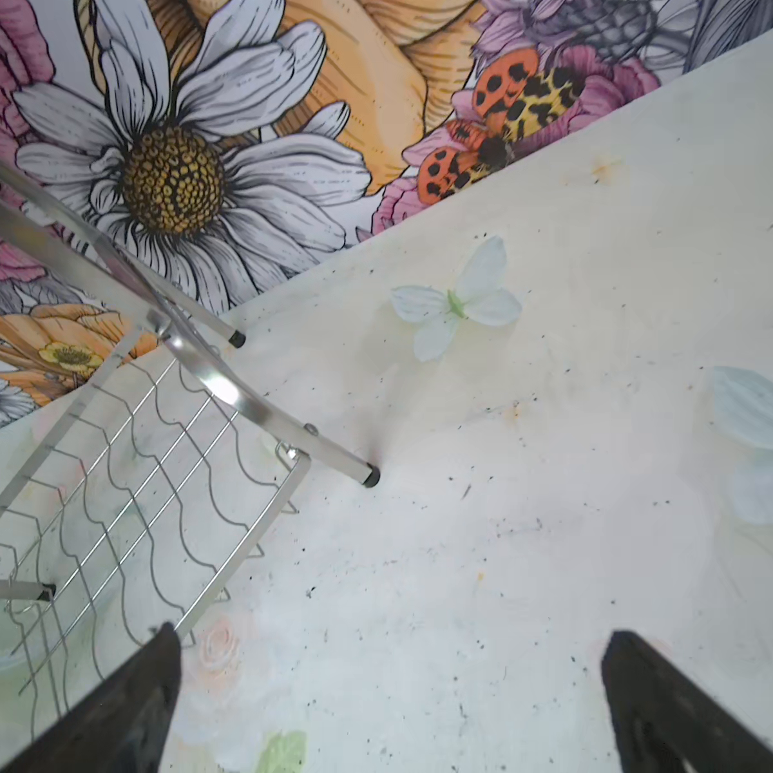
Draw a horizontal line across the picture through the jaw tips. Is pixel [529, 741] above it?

no

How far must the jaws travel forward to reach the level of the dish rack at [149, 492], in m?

about 0.294 m

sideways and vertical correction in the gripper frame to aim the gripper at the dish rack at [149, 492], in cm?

23.9 cm to the left, then 17.7 cm down

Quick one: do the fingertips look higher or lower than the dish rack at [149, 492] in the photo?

lower

